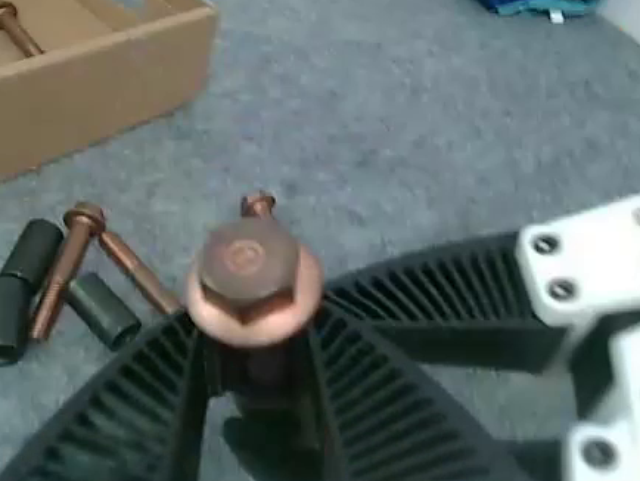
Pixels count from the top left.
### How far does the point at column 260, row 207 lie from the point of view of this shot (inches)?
14.3 inches

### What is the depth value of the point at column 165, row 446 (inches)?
3.4 inches

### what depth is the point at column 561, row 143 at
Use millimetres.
512 millimetres

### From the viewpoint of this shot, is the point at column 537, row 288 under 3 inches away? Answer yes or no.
no

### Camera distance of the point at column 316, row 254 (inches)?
14.4 inches

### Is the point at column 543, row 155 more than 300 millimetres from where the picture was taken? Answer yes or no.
yes

